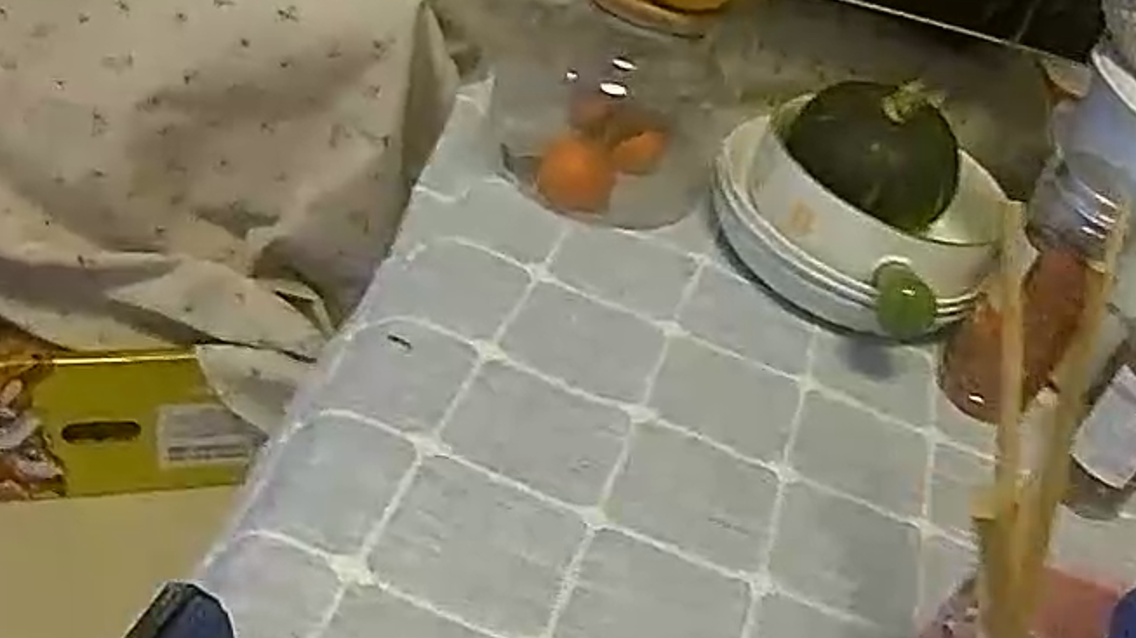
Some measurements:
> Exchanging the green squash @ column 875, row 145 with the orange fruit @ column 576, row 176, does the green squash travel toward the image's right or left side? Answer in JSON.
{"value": "left"}
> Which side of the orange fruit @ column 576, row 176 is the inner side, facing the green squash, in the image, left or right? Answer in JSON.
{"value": "right"}
